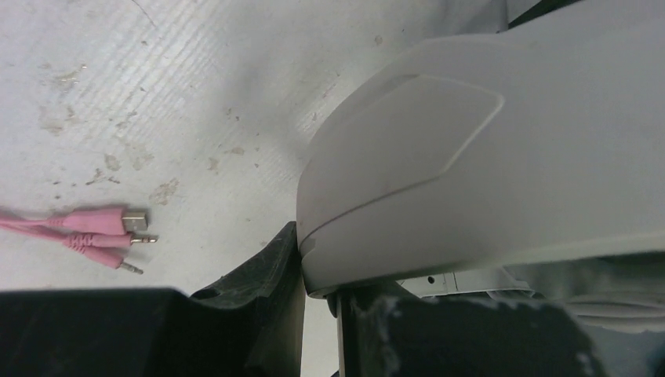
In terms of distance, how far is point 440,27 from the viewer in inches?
8.03

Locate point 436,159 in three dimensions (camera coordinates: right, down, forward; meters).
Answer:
(0.023, -0.007, 0.074)

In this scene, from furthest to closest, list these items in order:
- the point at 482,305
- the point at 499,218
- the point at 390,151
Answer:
1. the point at 390,151
2. the point at 499,218
3. the point at 482,305

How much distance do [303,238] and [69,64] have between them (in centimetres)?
15.6

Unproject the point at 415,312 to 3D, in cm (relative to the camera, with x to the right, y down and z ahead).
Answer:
(0.8, 1.2, 3.3)

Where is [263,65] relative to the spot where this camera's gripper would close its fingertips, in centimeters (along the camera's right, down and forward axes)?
(-3.3, -8.8, 4.1)

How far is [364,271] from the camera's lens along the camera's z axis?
82 mm

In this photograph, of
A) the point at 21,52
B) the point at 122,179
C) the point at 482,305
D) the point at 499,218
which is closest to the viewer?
the point at 482,305

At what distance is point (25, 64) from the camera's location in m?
0.164

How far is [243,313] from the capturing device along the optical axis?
0.050 m

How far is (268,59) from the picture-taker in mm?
189

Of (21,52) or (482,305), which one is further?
(21,52)

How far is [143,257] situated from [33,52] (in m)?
0.128

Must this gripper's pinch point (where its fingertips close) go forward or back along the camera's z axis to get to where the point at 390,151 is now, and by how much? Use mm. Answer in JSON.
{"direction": "back", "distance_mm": 63}

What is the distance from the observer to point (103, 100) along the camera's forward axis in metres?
0.179

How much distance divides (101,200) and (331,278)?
0.176m

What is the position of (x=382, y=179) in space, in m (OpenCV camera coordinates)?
(0.013, -0.003, 0.085)

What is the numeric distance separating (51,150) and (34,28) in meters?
0.061

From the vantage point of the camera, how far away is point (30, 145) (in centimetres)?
17.9

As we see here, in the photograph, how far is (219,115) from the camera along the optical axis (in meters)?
0.196

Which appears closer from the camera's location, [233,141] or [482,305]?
[482,305]

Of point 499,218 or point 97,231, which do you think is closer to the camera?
point 499,218

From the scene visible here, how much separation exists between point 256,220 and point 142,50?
119 mm

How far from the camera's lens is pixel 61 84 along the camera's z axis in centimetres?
17.1

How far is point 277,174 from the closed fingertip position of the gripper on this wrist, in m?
0.083

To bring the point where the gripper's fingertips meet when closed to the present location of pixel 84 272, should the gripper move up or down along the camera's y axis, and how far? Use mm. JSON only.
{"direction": "down", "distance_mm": 35}

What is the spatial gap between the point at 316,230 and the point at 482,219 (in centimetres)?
5.2
